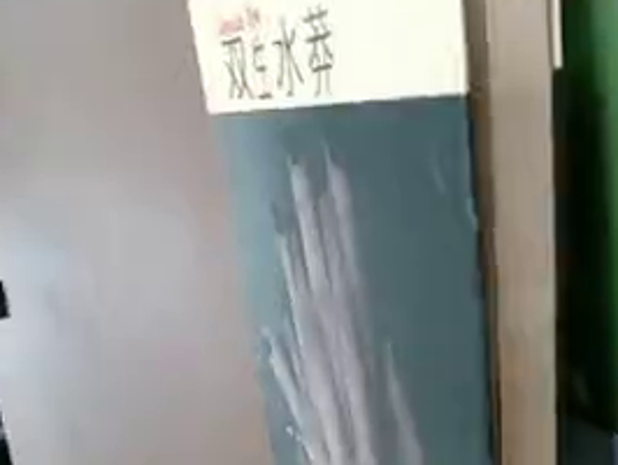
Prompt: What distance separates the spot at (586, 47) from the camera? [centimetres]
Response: About 14.1 centimetres

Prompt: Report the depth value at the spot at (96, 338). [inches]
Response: About 32.0 inches

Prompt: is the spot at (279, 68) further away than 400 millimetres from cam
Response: No

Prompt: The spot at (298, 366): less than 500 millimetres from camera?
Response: Yes

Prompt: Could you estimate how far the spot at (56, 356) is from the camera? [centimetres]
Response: About 104.5 centimetres

